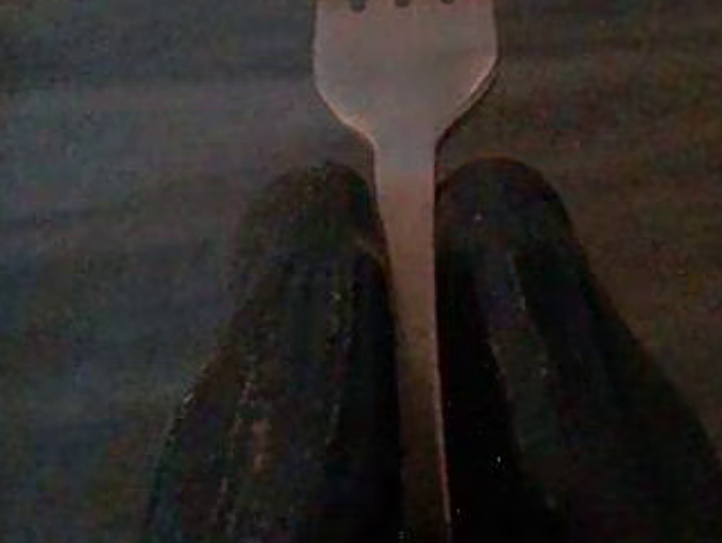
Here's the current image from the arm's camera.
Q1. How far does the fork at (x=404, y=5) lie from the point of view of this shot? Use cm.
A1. 12.5 cm

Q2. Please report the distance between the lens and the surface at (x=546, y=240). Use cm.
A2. 7.7 cm

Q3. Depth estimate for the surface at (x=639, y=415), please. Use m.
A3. 0.067 m

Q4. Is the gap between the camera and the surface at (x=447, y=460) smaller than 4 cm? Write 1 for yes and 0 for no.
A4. 0

